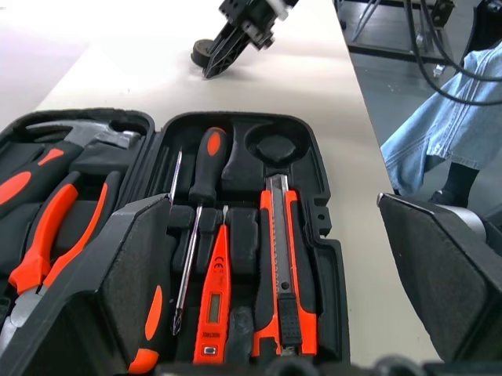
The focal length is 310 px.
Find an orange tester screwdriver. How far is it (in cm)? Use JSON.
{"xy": [215, 303], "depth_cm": 18.7}
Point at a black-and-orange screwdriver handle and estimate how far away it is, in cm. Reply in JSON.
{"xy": [32, 183], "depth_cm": 24.0}
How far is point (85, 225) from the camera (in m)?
0.224
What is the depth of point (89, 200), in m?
0.242
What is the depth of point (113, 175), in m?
0.248
